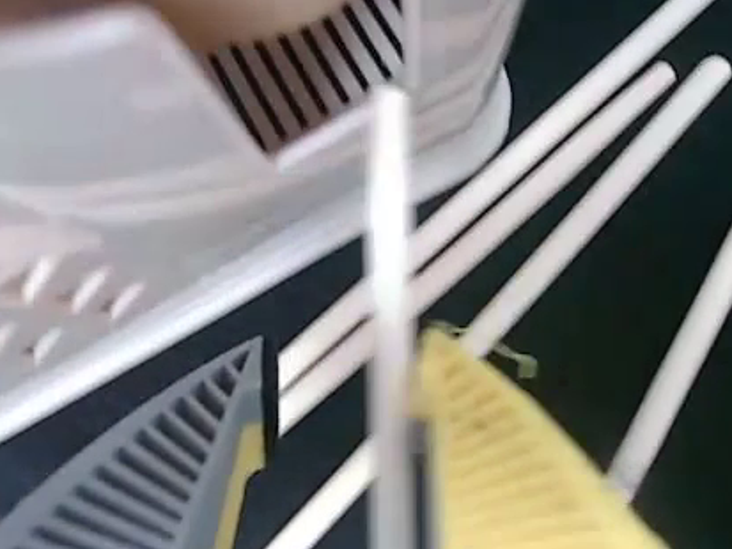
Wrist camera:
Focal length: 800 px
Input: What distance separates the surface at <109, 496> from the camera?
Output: It's roughly 9.3 cm from the lens.
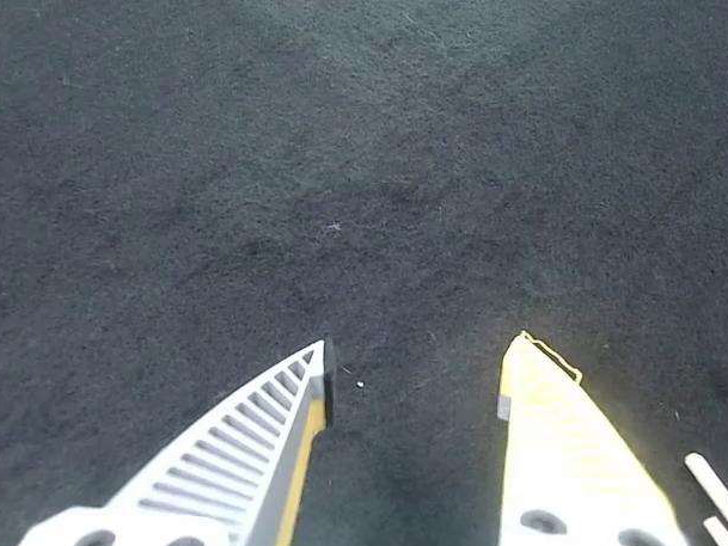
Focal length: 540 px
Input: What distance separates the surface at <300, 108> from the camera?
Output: It's roughly 22.3 cm from the lens.
